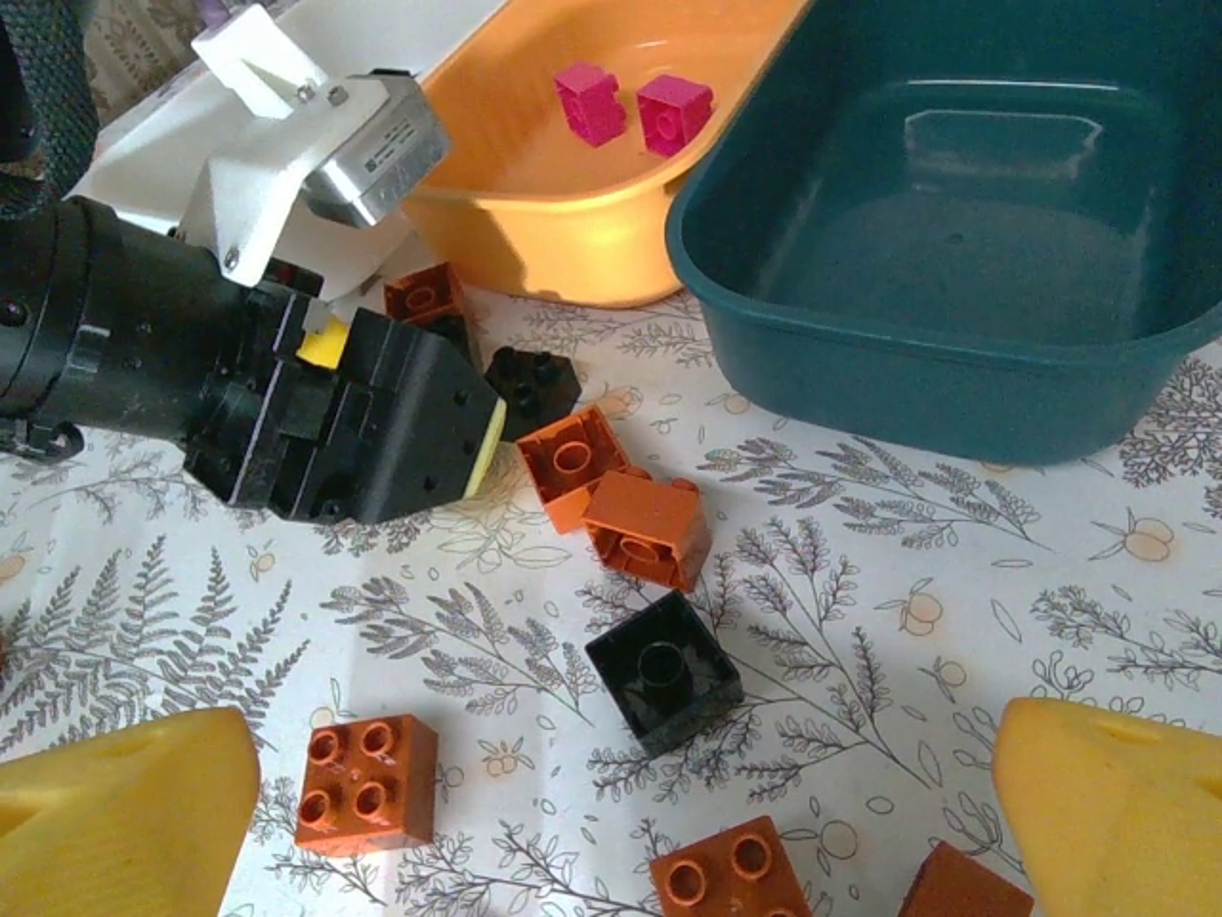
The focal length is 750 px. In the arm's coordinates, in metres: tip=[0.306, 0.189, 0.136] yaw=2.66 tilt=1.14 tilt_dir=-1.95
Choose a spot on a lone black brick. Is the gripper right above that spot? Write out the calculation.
Lone black brick: pixel (663, 669)
Going straight down, the gripper lands at: (720, 887)
Offset right in the image ≈ -0.009 m
Offset up in the image ≈ 0.053 m
Image right, in the arm's axes = (cos(yaw), sin(yaw)) = (cos(2.66), sin(2.66)) = (-0.886, 0.463)
Image up, in the arm's axes = (-sin(yaw), cos(yaw)) = (-0.463, -0.886)
Move = offset right · image right + offset up · image up = -0.009 · (-0.886, 0.463) + 0.053 · (-0.463, -0.886) = (-0.017, -0.051) m
Goal = tip + move = (0.306, 0.189) + (-0.017, -0.051) = (0.289, 0.138) m
Length of the move = √((-0.017)² + (-0.051)²) = 0.054 m
Lined up (within 0.02 m)? 0.054 ≥ 0.02, so no
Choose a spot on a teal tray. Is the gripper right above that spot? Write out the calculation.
Teal tray: pixel (953, 249)
Going straight down, the gripper lands at: (720, 887)
Offset right in the image ≈ 0.115 m
Offset up in the image ≈ 0.222 m
Image right, in the arm's axes = (cos(yaw), sin(yaw)) = (cos(2.66), sin(2.66)) = (-0.886, 0.463)
Image up, in the arm's axes = (-sin(yaw), cos(yaw)) = (-0.463, -0.886)
Move = offset right · image right + offset up · image up = 0.115 · (-0.886, 0.463) + 0.222 · (-0.463, -0.886) = (-0.205, -0.143) m
Goal = tip + move = (0.306, 0.189) + (-0.205, -0.143) = (0.101, 0.046) m
Length of the move = √((-0.205)² + (-0.143)²) = 0.250 m
Lined up (within 0.02 m)? 0.250 ≥ 0.02, so no
